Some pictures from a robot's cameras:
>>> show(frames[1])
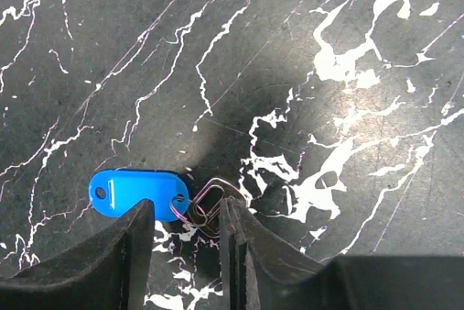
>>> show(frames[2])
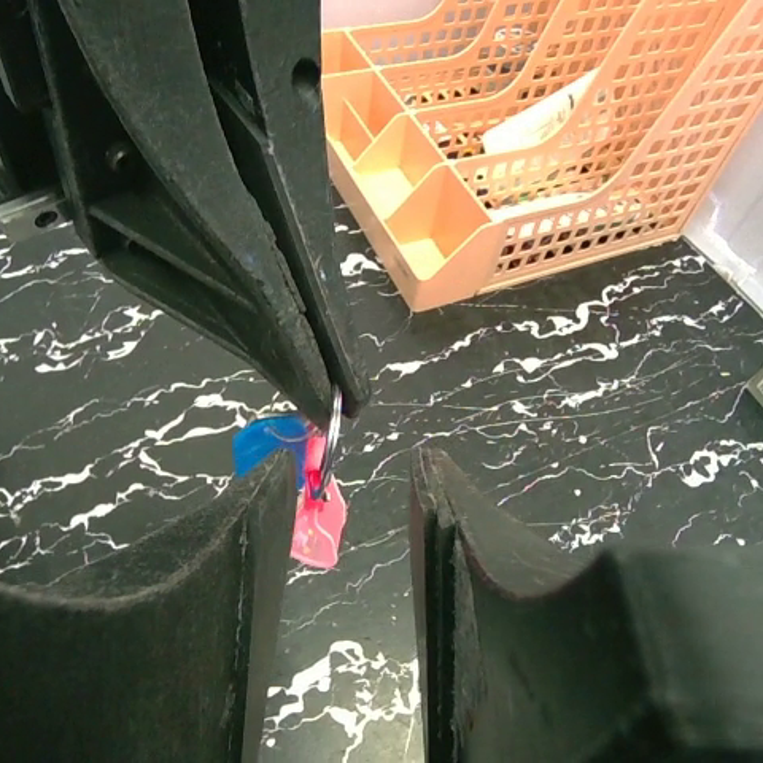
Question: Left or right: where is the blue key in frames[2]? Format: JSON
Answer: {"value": "left"}

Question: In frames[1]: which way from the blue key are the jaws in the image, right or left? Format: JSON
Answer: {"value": "right"}

